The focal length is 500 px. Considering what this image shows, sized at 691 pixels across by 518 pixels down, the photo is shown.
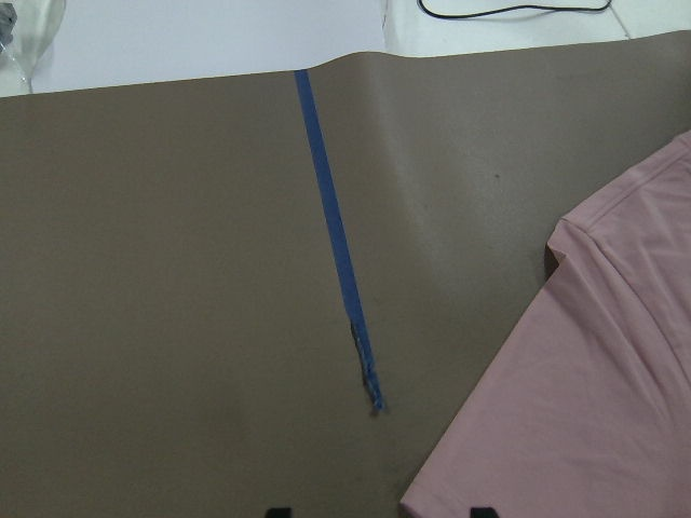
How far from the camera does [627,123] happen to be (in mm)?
385

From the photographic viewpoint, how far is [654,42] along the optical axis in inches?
16.81

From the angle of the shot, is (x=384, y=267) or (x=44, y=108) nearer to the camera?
(x=384, y=267)

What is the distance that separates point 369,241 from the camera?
1.063 ft

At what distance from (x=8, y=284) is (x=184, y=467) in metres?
0.152

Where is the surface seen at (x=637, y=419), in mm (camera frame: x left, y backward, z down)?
(-168, -288, 91)

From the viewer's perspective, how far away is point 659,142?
379mm

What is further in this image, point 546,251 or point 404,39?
point 404,39

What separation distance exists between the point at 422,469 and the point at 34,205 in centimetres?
28.4

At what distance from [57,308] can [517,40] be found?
54.2 cm

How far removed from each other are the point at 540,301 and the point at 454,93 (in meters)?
0.174

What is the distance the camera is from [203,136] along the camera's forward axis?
350 millimetres

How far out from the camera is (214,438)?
0.875 feet

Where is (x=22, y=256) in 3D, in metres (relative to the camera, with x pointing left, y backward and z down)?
(0.196, -0.302, -0.003)

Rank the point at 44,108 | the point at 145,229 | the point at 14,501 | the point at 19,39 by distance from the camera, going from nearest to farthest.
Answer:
1. the point at 14,501
2. the point at 145,229
3. the point at 44,108
4. the point at 19,39

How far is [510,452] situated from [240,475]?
0.477 feet

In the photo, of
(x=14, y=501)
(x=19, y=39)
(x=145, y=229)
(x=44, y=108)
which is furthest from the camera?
(x=19, y=39)

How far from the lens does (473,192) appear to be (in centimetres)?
34.7

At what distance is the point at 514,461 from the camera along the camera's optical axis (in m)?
0.273

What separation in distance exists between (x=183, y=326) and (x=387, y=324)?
0.392ft

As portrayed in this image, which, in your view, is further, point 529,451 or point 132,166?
point 132,166

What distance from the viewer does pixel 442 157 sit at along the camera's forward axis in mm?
358

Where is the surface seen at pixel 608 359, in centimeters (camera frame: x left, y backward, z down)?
(-15.8, -30.2, 5.9)
